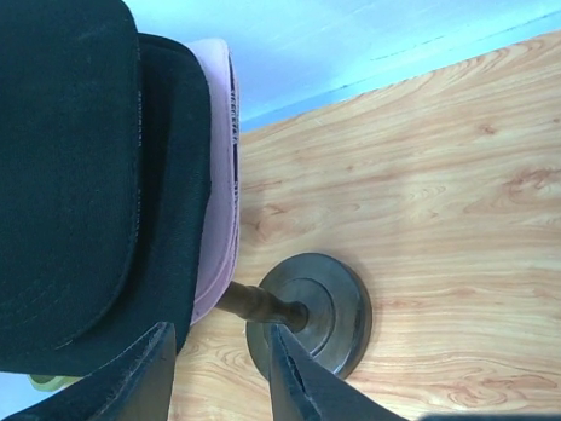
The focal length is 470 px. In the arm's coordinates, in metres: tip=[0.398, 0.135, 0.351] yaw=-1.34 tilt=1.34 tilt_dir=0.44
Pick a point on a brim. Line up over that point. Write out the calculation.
Brim: at (55, 253)
Where the gripper would land: (501, 419)
Offset right in the image ≈ -0.052 m
Offset up in the image ≈ 0.034 m
Image right, in the arm's axes = (cos(yaw), sin(yaw)) = (cos(-1.34), sin(-1.34)) = (0.229, -0.973)
Image up, in the arm's axes = (-sin(yaw), cos(yaw)) = (0.973, 0.229)
Move = offset right · image right + offset up · image up = -0.052 · (0.229, -0.973) + 0.034 · (0.973, 0.229) = (0.021, 0.058) m
Goal = tip + move = (0.398, 0.135) + (0.021, 0.058) = (0.419, 0.193) m
Distance to move = √(0.021² + 0.058²) = 0.062 m
Lined up before moving (within 0.02 m)? 0.062 ≥ 0.02, so no
